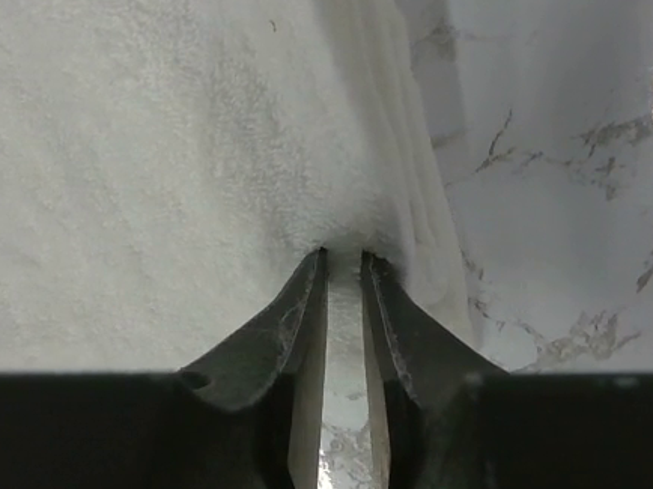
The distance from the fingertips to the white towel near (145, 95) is 7.4 cm.
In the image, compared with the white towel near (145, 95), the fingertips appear lower.
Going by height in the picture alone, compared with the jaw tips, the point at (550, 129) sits higher.
